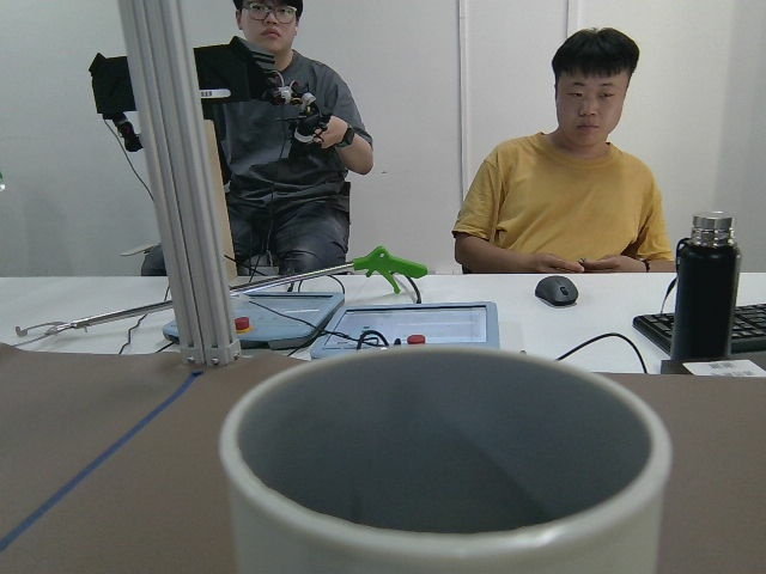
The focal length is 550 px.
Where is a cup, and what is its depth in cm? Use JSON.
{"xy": [426, 459], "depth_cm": 14.2}
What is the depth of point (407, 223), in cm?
254.0
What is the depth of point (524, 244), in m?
1.454
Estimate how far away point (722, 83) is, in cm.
212.3
